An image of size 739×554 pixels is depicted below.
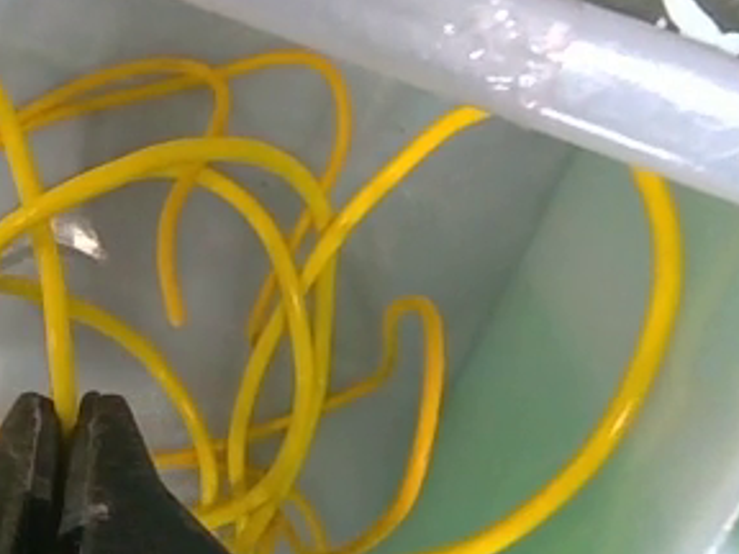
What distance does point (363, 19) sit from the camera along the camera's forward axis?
88mm

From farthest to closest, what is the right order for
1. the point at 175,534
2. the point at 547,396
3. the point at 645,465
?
1. the point at 547,396
2. the point at 645,465
3. the point at 175,534

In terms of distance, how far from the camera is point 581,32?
0.09 m

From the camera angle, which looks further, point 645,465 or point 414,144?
point 414,144

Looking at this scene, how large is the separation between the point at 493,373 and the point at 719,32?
0.187 ft

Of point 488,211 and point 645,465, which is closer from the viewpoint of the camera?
point 645,465

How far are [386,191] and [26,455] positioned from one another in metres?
0.07

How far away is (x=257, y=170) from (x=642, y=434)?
0.07 m

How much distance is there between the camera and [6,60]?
0.528 ft

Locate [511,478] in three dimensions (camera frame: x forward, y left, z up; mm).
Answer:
(153, -18, -26)

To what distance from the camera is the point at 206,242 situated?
17.3cm

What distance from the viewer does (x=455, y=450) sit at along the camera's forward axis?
0.582 feet

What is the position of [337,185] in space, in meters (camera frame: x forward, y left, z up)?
(0.170, 0.005, 0.014)

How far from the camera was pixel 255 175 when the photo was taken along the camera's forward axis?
16.9 centimetres

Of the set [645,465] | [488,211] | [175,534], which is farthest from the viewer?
[488,211]

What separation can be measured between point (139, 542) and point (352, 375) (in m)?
0.10

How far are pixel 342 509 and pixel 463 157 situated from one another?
6.4 centimetres

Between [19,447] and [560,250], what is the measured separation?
83 mm

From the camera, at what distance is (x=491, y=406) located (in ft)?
0.55

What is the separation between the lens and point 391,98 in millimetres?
166

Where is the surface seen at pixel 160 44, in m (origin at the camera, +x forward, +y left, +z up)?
(0.161, 0.031, 0.034)

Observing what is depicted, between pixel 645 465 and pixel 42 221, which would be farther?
pixel 42 221

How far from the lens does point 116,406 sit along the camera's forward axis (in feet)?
0.44
